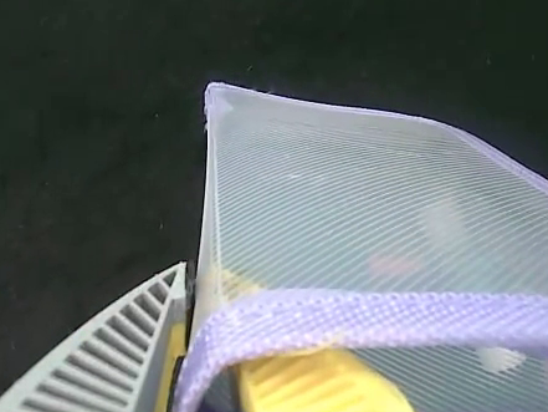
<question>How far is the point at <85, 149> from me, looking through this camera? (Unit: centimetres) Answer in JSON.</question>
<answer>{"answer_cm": 27.8}</answer>
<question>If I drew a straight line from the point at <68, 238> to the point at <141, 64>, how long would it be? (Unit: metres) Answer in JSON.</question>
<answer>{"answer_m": 0.095}</answer>
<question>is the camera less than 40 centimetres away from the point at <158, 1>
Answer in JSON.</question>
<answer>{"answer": true}</answer>
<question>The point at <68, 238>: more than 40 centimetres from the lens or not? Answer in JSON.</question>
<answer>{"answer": false}</answer>
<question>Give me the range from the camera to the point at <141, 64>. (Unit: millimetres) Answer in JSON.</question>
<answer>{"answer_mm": 286}</answer>
